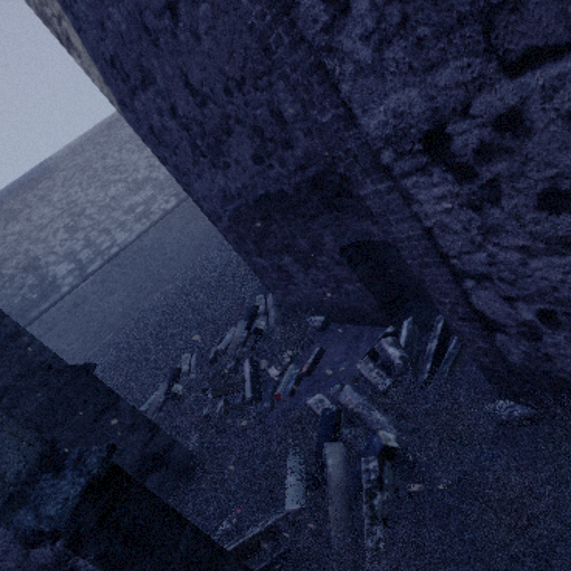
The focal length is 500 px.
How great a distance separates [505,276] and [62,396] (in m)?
4.85

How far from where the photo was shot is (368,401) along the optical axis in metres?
4.60

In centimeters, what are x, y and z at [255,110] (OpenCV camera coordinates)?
(-27, -176, 532)

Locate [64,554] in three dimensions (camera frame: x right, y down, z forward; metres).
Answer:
(-1.05, 1.30, 2.43)

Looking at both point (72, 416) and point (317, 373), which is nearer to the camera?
point (72, 416)

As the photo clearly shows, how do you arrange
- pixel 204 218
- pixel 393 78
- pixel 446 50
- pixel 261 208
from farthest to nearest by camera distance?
1. pixel 204 218
2. pixel 261 208
3. pixel 393 78
4. pixel 446 50

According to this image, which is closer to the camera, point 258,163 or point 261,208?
point 258,163

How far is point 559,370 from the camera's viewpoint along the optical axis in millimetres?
3071

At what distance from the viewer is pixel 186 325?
1400cm

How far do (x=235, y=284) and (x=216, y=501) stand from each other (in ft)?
29.2

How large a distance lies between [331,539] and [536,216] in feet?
9.25

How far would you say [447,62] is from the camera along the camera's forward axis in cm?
220

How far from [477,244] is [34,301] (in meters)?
26.6

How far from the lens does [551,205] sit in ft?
7.38

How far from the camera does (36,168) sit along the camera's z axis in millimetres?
31556

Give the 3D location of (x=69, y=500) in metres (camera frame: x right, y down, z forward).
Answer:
(-1.06, 1.07, 2.53)

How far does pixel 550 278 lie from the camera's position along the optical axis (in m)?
2.58

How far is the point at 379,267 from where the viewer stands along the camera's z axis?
6476 mm

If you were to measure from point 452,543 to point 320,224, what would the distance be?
3.91 m

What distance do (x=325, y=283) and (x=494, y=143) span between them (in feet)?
16.6

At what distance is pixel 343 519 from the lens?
12.5ft

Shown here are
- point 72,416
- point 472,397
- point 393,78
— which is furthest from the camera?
point 72,416

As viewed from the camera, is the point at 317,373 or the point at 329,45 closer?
the point at 329,45
